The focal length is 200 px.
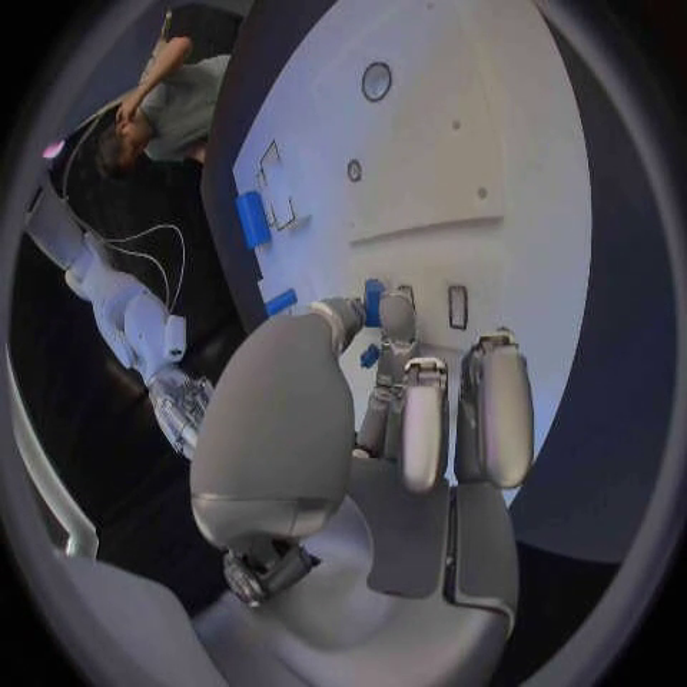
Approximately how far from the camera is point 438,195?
9.0cm

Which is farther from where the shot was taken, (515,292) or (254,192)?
(254,192)

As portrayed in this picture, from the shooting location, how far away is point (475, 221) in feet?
0.28

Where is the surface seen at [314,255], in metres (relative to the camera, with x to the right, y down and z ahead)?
(-0.033, -0.074, 0.194)

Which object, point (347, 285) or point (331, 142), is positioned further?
point (347, 285)

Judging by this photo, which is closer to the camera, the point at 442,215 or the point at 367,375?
the point at 442,215

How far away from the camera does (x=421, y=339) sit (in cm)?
14.0

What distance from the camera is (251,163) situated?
0.21 meters

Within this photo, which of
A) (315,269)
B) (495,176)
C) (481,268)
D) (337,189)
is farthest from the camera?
(315,269)

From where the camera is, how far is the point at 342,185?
0.13 metres

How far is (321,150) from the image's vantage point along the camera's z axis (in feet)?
0.42

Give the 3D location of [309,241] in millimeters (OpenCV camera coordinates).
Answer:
(-38, -85, 189)

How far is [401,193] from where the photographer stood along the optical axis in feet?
0.34

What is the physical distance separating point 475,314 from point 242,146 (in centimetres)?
34.0

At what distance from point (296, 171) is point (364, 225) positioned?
86 mm

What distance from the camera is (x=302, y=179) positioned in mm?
156

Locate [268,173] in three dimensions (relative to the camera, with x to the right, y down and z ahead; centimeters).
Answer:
(-8.4, -14.7, 17.1)

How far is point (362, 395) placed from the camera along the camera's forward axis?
0.25 metres

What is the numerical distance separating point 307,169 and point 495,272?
0.537 ft

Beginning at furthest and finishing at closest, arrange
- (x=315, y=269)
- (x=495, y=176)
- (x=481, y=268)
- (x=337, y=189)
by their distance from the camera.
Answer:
(x=315, y=269)
(x=337, y=189)
(x=481, y=268)
(x=495, y=176)

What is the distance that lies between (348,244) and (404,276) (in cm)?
5.6

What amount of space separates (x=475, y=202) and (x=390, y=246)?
65 millimetres

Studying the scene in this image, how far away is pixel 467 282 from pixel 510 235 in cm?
3.4
